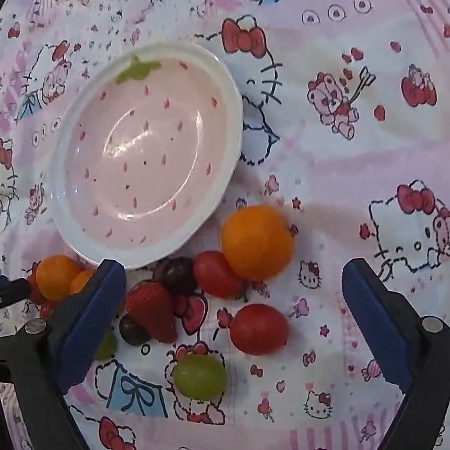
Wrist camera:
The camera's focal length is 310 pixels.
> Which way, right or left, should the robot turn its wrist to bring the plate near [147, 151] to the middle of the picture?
left
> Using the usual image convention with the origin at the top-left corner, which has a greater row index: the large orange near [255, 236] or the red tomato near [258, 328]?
the red tomato
